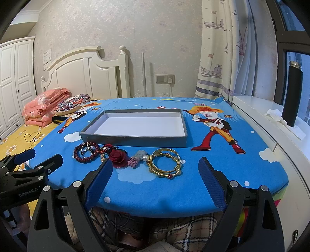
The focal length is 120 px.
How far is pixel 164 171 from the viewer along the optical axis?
0.681ft

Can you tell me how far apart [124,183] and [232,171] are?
0.218 m

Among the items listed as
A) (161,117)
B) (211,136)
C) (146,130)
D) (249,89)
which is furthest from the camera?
(249,89)

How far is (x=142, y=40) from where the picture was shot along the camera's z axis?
87.9cm

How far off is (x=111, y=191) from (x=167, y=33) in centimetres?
116.9

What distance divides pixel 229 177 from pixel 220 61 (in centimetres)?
74.2

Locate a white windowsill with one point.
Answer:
(271, 124)

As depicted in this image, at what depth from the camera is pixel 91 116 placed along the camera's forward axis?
0.479 meters

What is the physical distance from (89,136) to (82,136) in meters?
0.030

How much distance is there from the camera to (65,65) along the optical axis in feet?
3.268

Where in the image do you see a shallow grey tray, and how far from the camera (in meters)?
(133, 138), 0.277 meters

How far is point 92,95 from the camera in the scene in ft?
3.820

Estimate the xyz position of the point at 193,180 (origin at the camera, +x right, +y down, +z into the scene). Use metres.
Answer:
(0.069, 0.095, 0.197)

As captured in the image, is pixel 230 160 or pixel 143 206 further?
pixel 230 160

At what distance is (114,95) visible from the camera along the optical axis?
1130mm

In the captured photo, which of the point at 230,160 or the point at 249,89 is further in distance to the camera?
the point at 249,89

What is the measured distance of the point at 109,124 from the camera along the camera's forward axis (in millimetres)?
396

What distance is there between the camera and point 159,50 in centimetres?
91.3

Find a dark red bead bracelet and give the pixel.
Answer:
[77, 155]

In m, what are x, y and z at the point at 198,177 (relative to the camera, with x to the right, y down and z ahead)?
(0.081, 0.091, 0.202)

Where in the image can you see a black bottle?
(293, 94)
